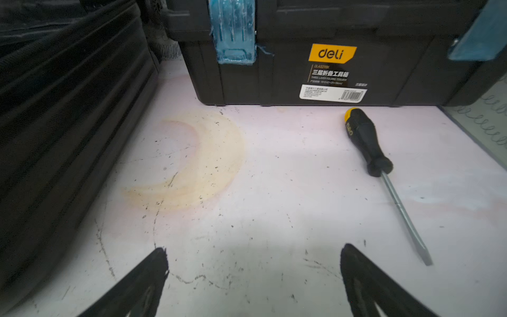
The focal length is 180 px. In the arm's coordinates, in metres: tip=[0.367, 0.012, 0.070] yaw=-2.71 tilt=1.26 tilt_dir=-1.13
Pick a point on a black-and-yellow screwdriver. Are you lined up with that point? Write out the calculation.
Black-and-yellow screwdriver: at (367, 142)
Spot straight below the gripper: (253, 283)
Error right in the image: about 0.124 m
Error up in the image: about 0.115 m
Image right, in the arm's axes = (cos(yaw), sin(yaw)) = (cos(-2.71), sin(-2.71)) = (-0.908, -0.418)
Image up, in the arm's axes = (-sin(yaw), cos(yaw)) = (0.418, -0.908)
Move = error right * image right + error up * image up = 0.124 * (-0.908, -0.418) + 0.115 * (0.418, -0.908) = (-0.065, -0.156) m
Goal = tip + move = (0.367, 0.012) + (-0.065, -0.156) = (0.302, -0.144) m
Length of the move = sqrt((-0.065)^2 + (-0.156)^2) = 0.169 m
Lined up (within 0.02 m)? 0.169 >= 0.02, so no
